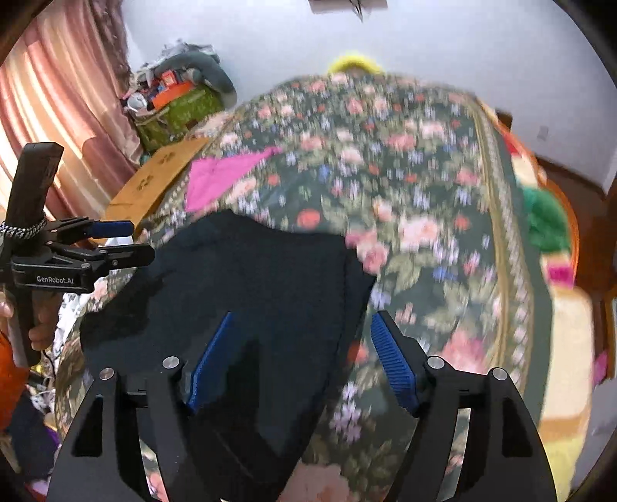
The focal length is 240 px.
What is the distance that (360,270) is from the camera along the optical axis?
21.6 cm

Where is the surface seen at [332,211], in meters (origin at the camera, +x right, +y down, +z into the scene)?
(0.039, -0.056, 0.295)

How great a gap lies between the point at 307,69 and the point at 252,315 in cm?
154.0

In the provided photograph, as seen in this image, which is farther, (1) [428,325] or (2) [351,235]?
(2) [351,235]

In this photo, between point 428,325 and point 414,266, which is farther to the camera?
point 414,266

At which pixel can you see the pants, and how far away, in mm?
(246, 285), 194 mm

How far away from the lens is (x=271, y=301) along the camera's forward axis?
18.8 cm

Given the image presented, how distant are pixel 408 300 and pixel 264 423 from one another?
0.526 feet

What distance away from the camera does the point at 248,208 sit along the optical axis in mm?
323

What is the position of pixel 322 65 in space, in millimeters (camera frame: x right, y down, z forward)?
(122, -1141, 1089)

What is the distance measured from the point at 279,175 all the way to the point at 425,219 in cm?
21.1

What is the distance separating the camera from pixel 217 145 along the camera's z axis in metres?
0.576

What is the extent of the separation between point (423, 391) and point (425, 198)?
0.948ft

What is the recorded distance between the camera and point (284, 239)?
240 millimetres

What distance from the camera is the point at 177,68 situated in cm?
105.0

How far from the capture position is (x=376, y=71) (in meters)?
1.010

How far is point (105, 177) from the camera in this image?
1.186 m

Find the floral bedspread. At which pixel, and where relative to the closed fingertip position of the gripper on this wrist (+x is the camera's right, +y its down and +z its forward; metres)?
(424, 185), offset (0.178, -0.140, 0.177)

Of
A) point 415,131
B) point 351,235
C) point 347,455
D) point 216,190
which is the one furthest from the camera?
point 216,190
